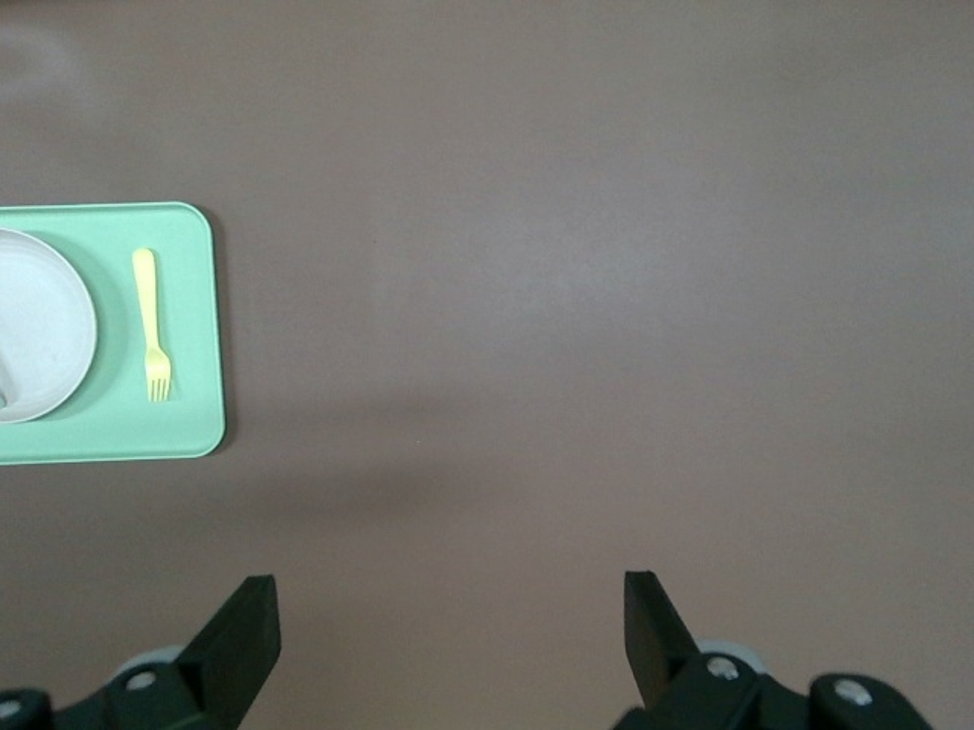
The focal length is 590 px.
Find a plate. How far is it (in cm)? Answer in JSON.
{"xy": [49, 327], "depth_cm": 60.7}
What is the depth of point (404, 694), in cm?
65.0
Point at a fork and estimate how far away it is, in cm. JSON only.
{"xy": [143, 262], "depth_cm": 60.3}
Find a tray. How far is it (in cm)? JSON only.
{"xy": [107, 422], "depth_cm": 61.7}
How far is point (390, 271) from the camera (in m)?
0.61
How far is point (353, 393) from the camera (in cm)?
62.3
